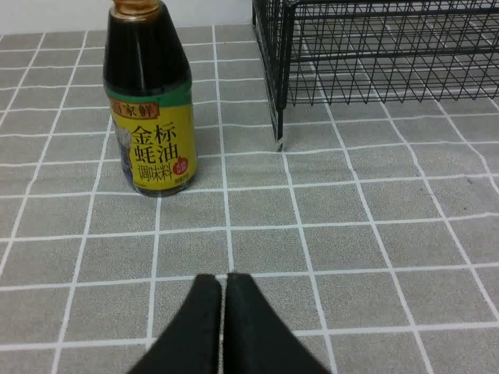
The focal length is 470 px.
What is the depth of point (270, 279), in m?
0.293
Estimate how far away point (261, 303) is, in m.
0.098
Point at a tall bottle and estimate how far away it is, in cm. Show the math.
Position in the image: (146, 67)
Opposite edges: (109, 97), (190, 91)
Size in the image = √((190 − 109)² + (97 − 91)²) = 81 px
True size ≈ 5.2 cm
Distance = focal length × true size ÷ size in the image = 470 × 5.2 ÷ 81 = 30.2 cm
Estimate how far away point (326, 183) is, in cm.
35.8
